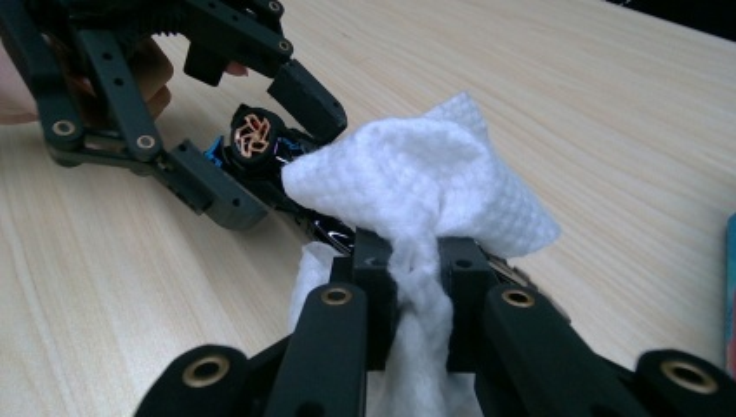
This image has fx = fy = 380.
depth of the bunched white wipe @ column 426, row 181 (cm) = 9
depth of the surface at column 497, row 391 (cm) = 7
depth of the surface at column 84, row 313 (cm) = 16
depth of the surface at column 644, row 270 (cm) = 18
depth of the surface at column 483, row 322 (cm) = 7
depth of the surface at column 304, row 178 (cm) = 9
